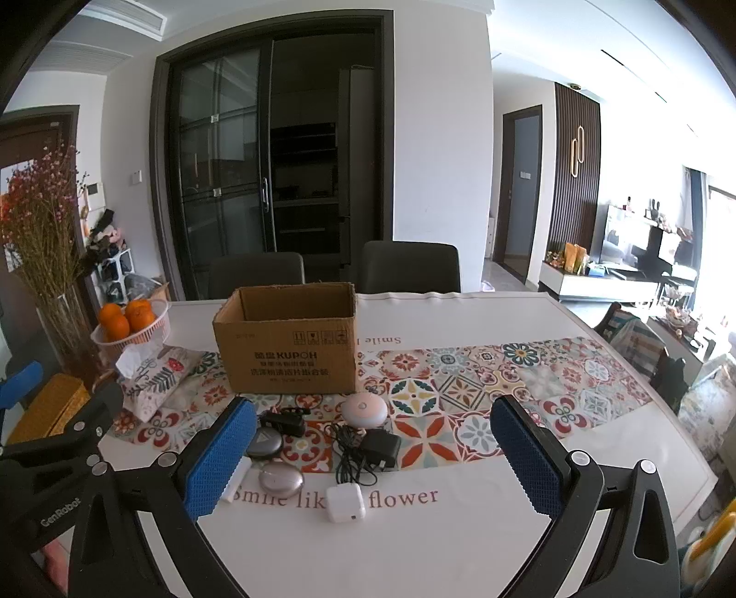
### How far away from the viewer does point column 392, row 87 sit?
Its depth is about 1.182 meters.

### Could you estimate how far point column 215, row 100 is from the camera?
Close to 1.183 meters.

### camera to point column 281, row 451 distance pls
It's roughly 0.371 meters from the lens.

### Which has the larger depth value, point column 419, row 143 or point column 222, row 280?
The more distant is point column 419, row 143.

### Which sits in front relative to the camera, point column 239, row 114 or point column 476, row 315?
It looks like point column 476, row 315 is nearer.

### Distance of point column 215, row 100 relative to point column 419, row 143?
Somewhere around 1.325 meters.

